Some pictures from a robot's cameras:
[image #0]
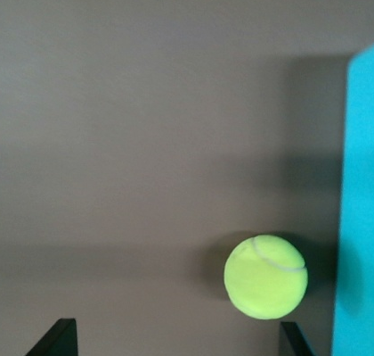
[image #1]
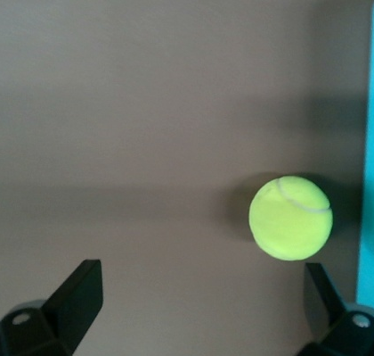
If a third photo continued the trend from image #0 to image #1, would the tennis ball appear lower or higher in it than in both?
higher
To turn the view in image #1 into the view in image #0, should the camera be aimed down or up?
up
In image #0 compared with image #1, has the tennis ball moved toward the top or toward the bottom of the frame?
toward the bottom
